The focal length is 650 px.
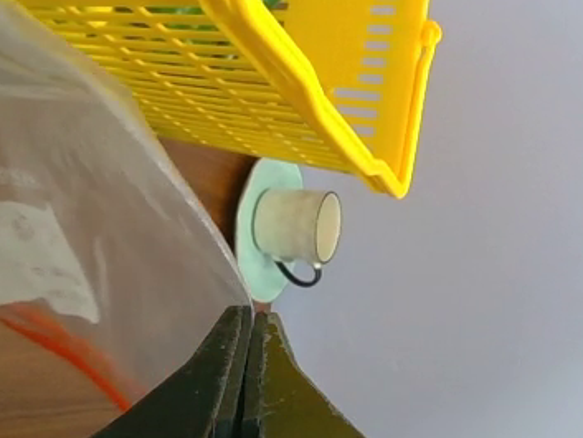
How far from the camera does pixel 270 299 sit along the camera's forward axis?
2.741 ft

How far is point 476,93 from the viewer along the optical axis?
2.955 ft

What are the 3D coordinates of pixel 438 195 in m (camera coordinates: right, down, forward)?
(0.202, -0.032, 0.888)

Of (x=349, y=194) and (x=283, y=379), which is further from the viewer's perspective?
(x=349, y=194)

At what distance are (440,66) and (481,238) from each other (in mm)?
260

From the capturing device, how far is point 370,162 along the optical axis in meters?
0.43

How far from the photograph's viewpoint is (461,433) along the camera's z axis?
2.652 ft

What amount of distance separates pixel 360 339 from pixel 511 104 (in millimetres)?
381

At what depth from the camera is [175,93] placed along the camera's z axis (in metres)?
0.43

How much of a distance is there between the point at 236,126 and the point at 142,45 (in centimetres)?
13.1

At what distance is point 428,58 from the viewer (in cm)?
53.8

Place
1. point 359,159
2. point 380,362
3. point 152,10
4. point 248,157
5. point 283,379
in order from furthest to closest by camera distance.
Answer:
point 380,362 > point 248,157 > point 359,159 > point 152,10 > point 283,379

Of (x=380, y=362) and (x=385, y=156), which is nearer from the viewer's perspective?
(x=385, y=156)

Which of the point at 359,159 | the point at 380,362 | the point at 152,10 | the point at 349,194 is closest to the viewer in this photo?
the point at 152,10

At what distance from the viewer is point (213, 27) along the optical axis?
1.031 feet

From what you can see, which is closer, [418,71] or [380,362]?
[418,71]

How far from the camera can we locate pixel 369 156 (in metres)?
0.42

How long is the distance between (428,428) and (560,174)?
0.37 m

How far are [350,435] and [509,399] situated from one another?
78.3cm

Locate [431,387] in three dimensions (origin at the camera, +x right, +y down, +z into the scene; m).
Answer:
(0.182, 0.218, 0.836)

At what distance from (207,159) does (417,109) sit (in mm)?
257

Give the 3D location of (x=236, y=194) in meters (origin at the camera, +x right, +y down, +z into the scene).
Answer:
(-0.064, -0.029, 0.763)

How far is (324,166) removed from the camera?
516 millimetres
